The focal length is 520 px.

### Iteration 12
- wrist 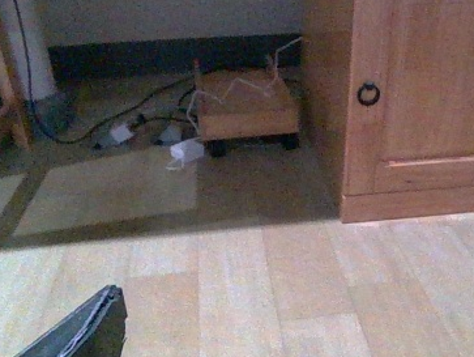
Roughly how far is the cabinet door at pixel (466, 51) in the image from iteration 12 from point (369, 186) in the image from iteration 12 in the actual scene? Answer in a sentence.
The Euclidean distance from the cabinet door at pixel (466, 51) in the image from iteration 12 to point (369, 186) in the image from iteration 12 measures 12.3 inches.

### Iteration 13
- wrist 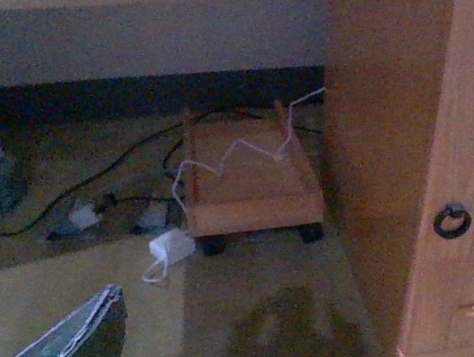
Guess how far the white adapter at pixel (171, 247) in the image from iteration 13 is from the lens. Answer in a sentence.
Along the camera's viewing axis, the white adapter at pixel (171, 247) in the image from iteration 13 is 37.0 inches out.

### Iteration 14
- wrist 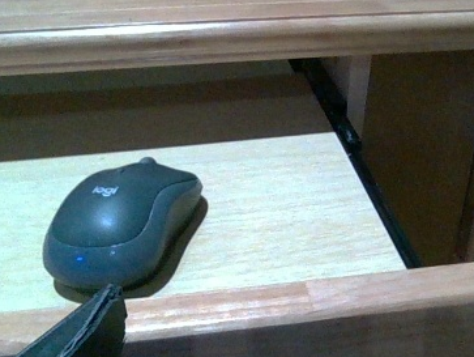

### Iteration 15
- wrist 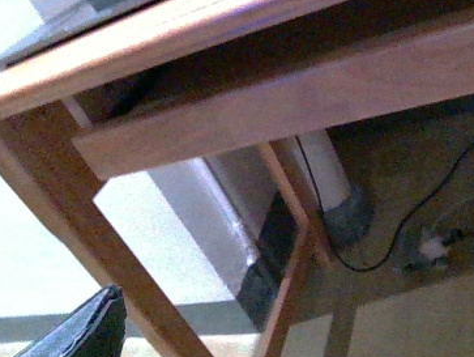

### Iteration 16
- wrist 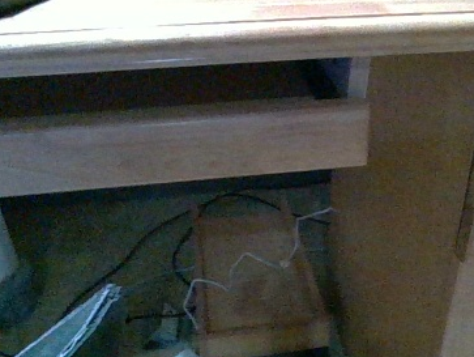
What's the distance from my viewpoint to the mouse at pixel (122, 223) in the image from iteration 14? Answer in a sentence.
The distance between the camera and the mouse at pixel (122, 223) in the image from iteration 14 comes out to 8.8 inches.
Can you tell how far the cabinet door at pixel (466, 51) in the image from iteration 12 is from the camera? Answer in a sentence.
The photo places the cabinet door at pixel (466, 51) in the image from iteration 12 at a depth of 35.7 inches.
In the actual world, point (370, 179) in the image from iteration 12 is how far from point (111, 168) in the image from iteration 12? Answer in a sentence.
The actual distance between point (370, 179) in the image from iteration 12 and point (111, 168) in the image from iteration 12 is close to 25.4 inches.
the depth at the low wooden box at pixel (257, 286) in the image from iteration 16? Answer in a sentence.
Looking through the camera, the low wooden box at pixel (257, 286) in the image from iteration 16 is about 41.5 inches away.
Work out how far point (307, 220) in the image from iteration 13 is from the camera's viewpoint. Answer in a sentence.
The range from the camera to point (307, 220) in the image from iteration 13 is 35.8 inches.
